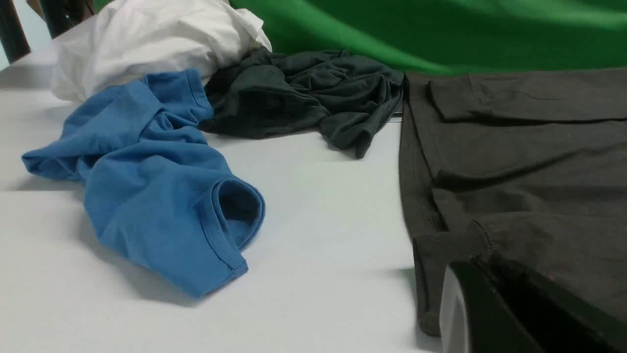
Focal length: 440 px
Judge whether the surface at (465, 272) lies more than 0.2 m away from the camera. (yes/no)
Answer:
no
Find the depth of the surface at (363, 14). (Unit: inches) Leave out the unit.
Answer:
23
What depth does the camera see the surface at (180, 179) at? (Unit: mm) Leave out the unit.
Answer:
376
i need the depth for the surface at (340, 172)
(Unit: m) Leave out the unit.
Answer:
0.47
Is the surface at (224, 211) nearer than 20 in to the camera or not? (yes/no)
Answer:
yes
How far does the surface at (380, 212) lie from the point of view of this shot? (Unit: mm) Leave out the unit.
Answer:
409
